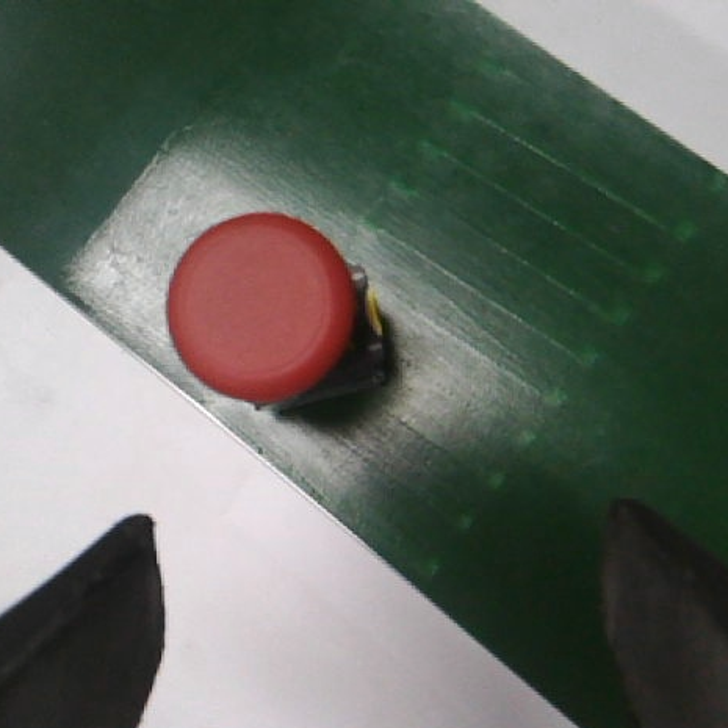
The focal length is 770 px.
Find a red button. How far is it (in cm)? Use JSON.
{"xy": [262, 288], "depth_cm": 14.2}
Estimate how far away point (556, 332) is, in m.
0.219
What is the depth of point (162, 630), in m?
0.112
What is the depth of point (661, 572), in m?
0.095
